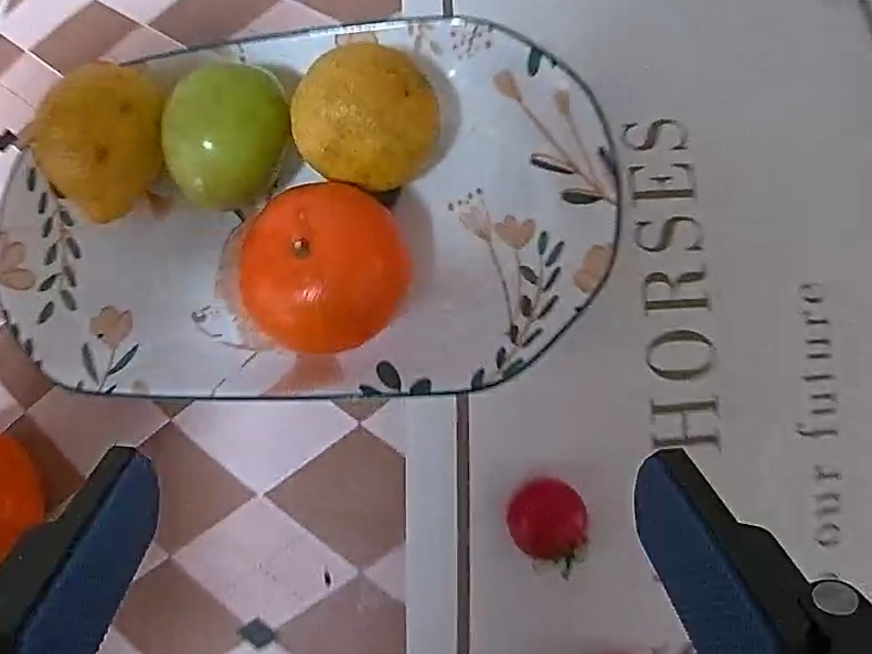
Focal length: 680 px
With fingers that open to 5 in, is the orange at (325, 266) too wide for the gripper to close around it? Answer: no
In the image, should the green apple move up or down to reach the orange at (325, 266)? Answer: down
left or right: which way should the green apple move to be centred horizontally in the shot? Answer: right
